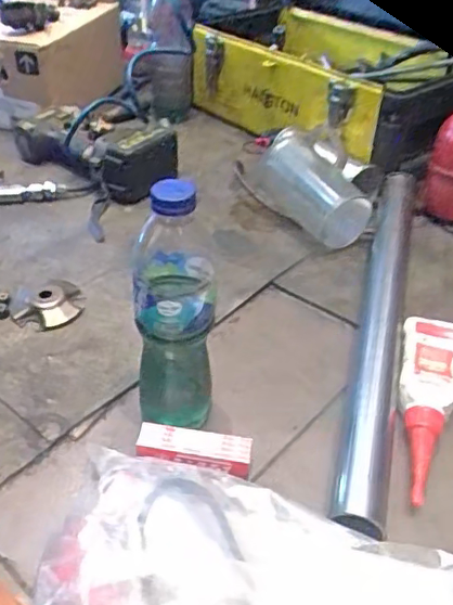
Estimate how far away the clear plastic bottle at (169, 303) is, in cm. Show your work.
Edge pixels: (174, 177), (174, 425)
Real span ≈ 19.6 cm
Span in the image = 425 - 177 = 248 px
Focal length ≈ 620 px
Depth = focal length · real span / span in the image = 620 · 19.6 / 248 = 49.0 cm
